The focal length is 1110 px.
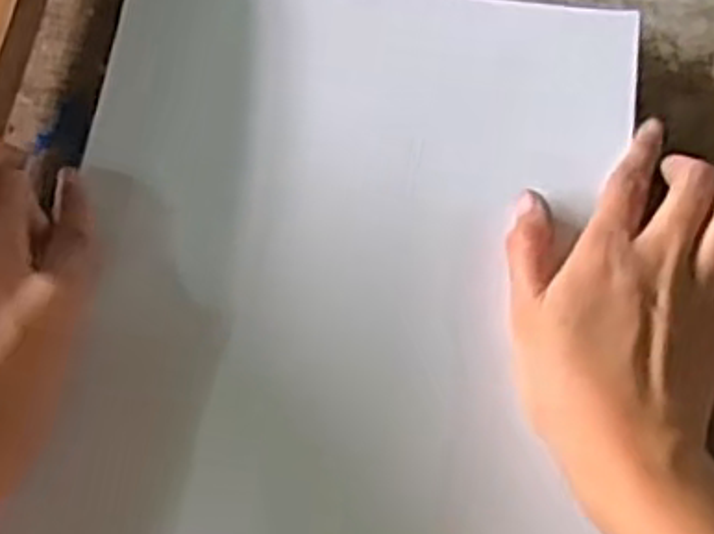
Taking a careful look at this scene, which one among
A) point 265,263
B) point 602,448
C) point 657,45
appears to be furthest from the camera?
point 657,45

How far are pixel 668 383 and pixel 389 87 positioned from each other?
0.540ft

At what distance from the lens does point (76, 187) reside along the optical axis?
428 millimetres

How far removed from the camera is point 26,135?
1.494 ft

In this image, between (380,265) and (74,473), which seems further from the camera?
(380,265)

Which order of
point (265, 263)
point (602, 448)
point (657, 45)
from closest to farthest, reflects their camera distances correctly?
point (602, 448) < point (265, 263) < point (657, 45)

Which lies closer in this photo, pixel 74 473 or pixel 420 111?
pixel 74 473

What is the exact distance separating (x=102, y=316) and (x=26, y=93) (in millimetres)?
114

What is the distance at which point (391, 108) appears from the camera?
0.461 meters

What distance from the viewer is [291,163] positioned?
1.473 ft

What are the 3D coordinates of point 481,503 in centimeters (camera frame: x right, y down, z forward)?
(4.4, 8.3, 40.3)

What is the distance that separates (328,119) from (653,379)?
0.540 feet

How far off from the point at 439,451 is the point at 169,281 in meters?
0.118

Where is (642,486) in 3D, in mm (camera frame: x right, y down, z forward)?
(92, 70, 367)

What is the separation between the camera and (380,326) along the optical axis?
0.422 meters

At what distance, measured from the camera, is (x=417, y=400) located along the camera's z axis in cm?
41.2

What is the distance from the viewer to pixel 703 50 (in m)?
0.509

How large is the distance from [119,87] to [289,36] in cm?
7.6

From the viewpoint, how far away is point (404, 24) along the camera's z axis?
0.476 m

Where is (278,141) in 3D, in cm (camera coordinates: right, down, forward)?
(-3.2, -5.2, 45.2)

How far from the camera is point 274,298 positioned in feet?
1.392

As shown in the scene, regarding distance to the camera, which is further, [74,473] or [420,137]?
[420,137]

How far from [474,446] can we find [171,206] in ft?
0.485
